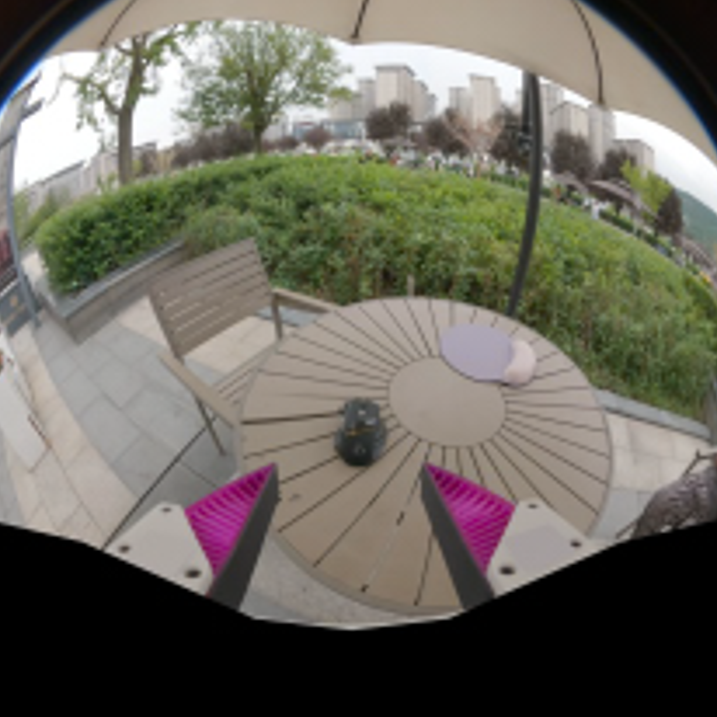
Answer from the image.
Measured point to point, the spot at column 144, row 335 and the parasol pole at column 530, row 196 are 2.696 m apart.
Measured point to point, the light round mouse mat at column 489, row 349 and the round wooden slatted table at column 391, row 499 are 0.458 m apart.
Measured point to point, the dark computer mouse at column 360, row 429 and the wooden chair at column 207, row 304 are 0.823 m apart.
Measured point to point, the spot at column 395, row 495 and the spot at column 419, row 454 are 0.089 m apart.
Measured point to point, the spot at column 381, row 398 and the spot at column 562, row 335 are 1.878 m apart.
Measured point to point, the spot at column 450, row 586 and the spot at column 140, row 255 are 3.674 m apart.
